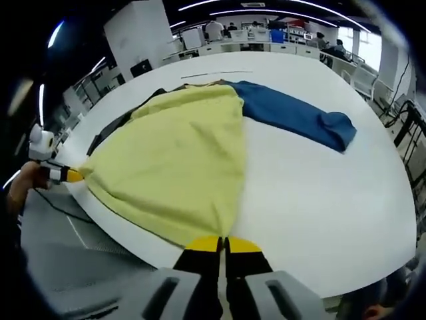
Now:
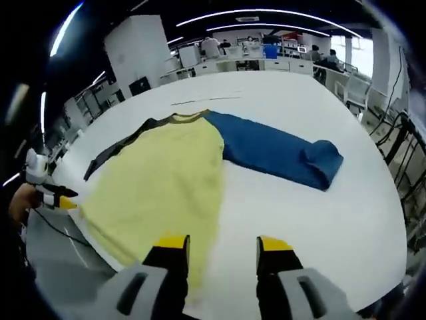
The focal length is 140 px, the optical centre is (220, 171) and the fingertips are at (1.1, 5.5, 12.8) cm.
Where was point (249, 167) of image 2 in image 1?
[269, 123]
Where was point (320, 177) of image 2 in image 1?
[337, 141]
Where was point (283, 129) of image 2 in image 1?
[299, 98]
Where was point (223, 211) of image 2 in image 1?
[248, 160]
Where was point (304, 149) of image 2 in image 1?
[320, 115]
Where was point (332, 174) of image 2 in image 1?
[347, 141]
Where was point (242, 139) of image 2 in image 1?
[260, 101]
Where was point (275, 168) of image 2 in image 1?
[294, 127]
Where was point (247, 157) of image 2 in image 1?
[267, 115]
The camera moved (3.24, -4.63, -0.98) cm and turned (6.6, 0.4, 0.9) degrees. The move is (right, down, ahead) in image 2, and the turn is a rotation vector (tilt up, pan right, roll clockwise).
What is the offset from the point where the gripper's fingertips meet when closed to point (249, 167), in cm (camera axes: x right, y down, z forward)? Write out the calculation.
Same point in image 1: (269, 123)
Lens distortion: too large to triangulate
Depth ≈ 23.5 cm
Right of the camera ≈ 5.1 cm
Down from the camera ≈ -0.7 cm
Offset = (right, down, depth) - fingertips = (5.1, -0.7, 23.5) - (1.1, 5.5, 12.8) = (4.0, -6.2, 10.7) cm
Would the fingertips close on that exact spot? no
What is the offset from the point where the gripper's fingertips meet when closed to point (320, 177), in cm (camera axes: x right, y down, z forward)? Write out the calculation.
Same point in image 1: (337, 141)
Lens distortion: too large to triangulate
Depth ≈ 19.0 cm
Right of the camera ≈ 16.7 cm
Down from the camera ≈ 1.1 cm
Offset = (right, down, depth) - fingertips = (16.7, 1.1, 19.0) - (1.1, 5.5, 12.8) = (15.6, -4.4, 6.2) cm
Would the fingertips close on that exact spot? no
